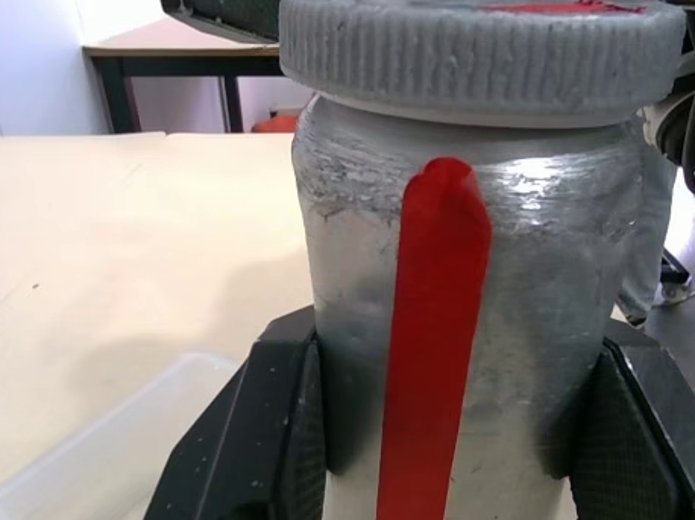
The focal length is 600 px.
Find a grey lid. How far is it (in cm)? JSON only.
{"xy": [455, 53], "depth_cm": 5.9}
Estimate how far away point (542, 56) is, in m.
0.06
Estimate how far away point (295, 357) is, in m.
0.08
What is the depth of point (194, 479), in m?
0.06
